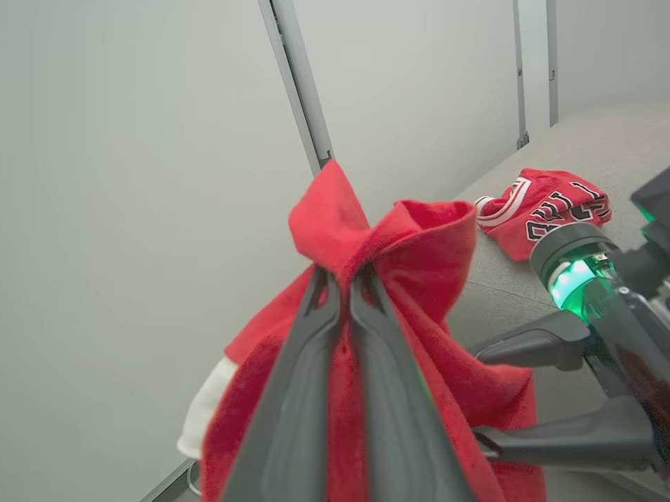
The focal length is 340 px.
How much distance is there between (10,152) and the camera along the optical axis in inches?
17.79

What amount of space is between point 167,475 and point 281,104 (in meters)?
0.773

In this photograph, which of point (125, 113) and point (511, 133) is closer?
point (125, 113)

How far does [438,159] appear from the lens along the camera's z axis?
3.545ft

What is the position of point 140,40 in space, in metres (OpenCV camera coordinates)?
(-0.298, -0.324, 0.518)

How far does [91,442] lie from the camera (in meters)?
0.583

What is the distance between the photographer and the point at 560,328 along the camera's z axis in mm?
152

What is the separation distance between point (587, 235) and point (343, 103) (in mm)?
718

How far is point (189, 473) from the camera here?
0.725m

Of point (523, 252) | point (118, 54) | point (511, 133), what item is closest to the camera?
point (523, 252)

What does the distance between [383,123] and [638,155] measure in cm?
56.3

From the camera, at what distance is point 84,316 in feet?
1.789

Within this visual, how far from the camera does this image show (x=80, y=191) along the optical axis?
1.679 ft

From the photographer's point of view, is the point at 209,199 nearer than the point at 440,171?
Yes

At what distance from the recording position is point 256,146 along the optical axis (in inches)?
26.64

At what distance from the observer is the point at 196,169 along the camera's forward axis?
0.611 m

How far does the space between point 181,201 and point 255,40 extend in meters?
0.334

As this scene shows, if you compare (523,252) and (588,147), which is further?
(588,147)

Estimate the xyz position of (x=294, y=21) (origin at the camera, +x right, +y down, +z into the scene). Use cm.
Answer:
(-8.2, -46.5, 67.2)

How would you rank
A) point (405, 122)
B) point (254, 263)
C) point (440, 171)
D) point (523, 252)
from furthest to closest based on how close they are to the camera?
point (440, 171) → point (405, 122) → point (254, 263) → point (523, 252)

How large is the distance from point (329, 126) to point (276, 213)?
0.240 m

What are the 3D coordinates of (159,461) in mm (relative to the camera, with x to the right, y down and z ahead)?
(-333, 403, 666)

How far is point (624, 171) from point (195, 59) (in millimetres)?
786
